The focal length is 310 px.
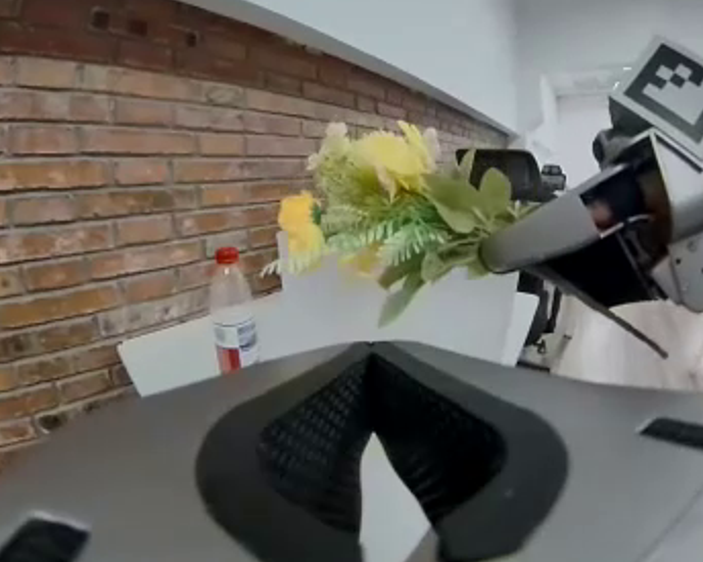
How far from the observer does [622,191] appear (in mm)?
137

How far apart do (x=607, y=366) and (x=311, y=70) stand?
2.017 m

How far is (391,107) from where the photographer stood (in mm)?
1018

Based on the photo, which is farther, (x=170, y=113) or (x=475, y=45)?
(x=475, y=45)

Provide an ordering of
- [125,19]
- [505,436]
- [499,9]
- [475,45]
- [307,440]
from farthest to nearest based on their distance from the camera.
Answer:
[499,9], [475,45], [125,19], [307,440], [505,436]

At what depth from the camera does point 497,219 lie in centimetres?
18.7

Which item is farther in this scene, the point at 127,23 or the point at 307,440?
the point at 127,23

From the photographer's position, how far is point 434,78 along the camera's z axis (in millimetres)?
973

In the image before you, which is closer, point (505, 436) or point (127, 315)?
point (505, 436)

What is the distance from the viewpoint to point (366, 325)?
0.411 metres

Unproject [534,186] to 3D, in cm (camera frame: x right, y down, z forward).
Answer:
(60.3, -28.0, 88.7)

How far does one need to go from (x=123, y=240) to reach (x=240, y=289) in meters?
0.291

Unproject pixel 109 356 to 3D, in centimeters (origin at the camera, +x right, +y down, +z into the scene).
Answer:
(-45.6, 17.0, 52.2)

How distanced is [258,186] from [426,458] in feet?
2.302

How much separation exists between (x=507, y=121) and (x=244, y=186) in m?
2.168

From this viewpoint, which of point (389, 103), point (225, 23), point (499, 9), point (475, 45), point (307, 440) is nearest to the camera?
point (307, 440)

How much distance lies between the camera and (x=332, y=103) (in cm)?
79.1

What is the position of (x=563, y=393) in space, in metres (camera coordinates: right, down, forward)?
(0.054, 0.032, 0.073)

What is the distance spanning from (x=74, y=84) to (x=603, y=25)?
3.310 metres

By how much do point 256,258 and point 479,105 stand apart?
1440mm

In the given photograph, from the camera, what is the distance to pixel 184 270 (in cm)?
60.6

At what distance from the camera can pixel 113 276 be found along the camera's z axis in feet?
1.633

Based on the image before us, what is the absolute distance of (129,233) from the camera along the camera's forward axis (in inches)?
19.70
